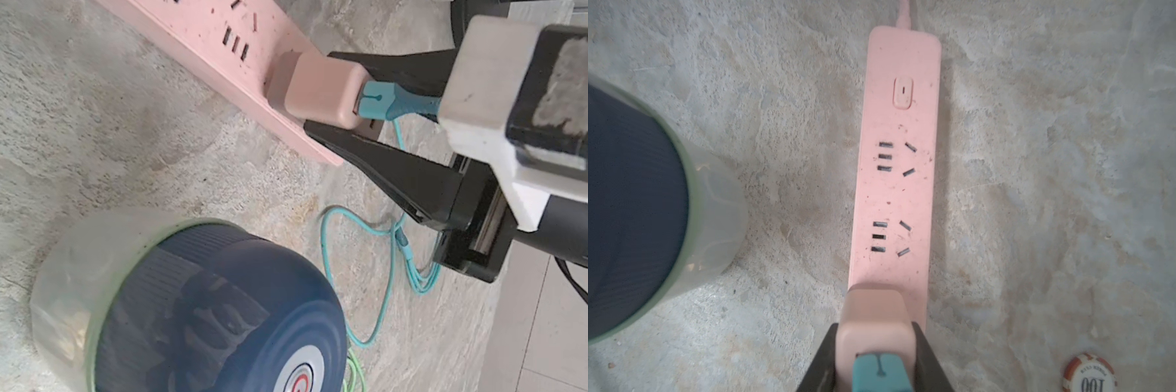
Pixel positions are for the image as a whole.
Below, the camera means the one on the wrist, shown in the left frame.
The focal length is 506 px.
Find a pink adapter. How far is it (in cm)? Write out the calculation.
Position in the image: (315, 88)
Opposite edges: (289, 82), (359, 97)
Size in the image = sqrt((359 - 289)^2 + (97 - 82)^2) = 72 px
True size ≈ 3.6 cm
Distance = focal length * true size / size in the image = 506 * 3.6 / 72 = 25.3 cm
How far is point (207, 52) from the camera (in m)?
0.222
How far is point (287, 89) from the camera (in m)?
0.258
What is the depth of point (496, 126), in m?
0.167
